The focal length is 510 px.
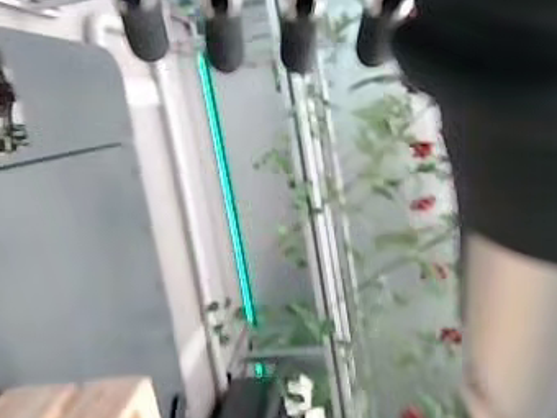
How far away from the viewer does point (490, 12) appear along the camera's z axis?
0.062 m

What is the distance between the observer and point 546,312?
0.086 meters

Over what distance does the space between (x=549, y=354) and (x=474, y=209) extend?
34 mm

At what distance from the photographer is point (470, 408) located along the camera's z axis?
0.398ft

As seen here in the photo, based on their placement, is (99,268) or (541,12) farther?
(99,268)

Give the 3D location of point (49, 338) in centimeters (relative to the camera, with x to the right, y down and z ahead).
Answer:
(-23.8, 13.5, 53.6)

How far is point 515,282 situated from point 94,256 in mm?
620

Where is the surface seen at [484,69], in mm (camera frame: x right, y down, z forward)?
(26, -18, 66)

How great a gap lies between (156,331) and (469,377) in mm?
722

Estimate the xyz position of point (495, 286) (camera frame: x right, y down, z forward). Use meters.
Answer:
(0.038, 0.014, 0.089)

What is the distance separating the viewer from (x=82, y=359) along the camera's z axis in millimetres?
587

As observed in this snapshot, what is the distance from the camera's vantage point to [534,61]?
0.062 m

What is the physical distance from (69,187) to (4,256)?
0.459ft

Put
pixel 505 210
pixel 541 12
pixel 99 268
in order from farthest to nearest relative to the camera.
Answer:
pixel 99 268 → pixel 505 210 → pixel 541 12

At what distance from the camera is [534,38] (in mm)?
60

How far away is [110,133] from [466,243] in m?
0.696

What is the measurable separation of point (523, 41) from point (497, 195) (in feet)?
0.080

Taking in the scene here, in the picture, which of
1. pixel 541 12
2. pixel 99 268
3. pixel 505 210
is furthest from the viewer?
pixel 99 268

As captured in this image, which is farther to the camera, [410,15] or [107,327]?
[107,327]

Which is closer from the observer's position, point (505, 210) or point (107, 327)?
point (505, 210)

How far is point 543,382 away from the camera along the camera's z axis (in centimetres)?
9.9

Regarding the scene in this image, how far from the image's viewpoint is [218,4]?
15.0 cm

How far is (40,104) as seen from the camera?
1.889ft
